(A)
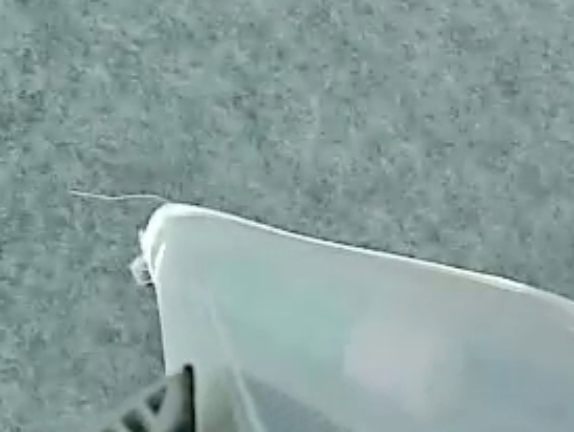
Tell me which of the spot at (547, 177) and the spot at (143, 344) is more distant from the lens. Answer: The spot at (547, 177) sits farther back.
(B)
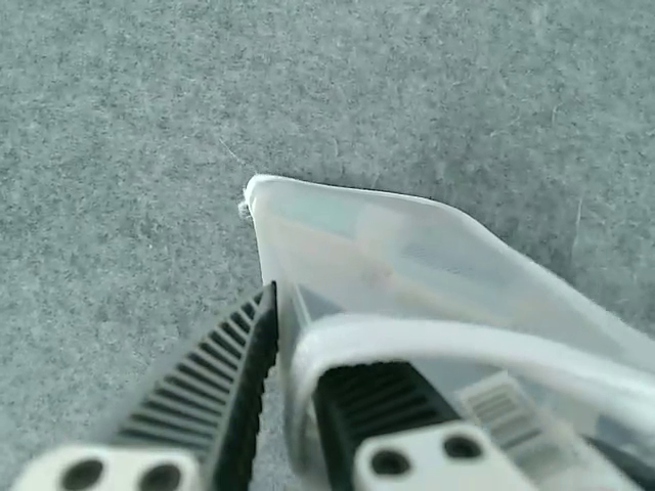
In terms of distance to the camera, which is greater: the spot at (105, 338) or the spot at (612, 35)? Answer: The spot at (612, 35), it's more distant.
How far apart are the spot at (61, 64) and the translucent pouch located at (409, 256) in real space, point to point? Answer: Somewhere around 27.4 centimeters.
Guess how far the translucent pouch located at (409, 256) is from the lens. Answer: Roughly 30.1 centimeters from the viewpoint.
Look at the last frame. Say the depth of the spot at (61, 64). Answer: Somewhere near 32.2 centimeters.
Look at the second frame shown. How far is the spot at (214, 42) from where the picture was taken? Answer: About 33.0 centimeters from the camera.
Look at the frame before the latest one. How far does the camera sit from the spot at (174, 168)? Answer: Roughly 31.6 centimeters from the viewpoint.
